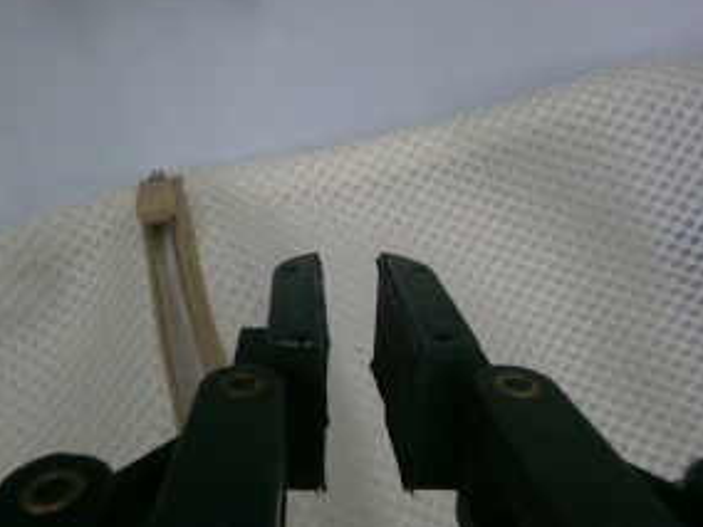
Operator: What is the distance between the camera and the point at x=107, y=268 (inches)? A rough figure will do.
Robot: approximately 6 inches
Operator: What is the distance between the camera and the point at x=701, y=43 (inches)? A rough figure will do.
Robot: approximately 8 inches
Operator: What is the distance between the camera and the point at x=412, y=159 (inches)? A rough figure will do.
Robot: approximately 7 inches
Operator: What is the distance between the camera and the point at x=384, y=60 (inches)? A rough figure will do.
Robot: approximately 7 inches
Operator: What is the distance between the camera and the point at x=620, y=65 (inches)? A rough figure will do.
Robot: approximately 8 inches
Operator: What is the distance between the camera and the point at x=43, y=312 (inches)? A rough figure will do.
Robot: approximately 6 inches
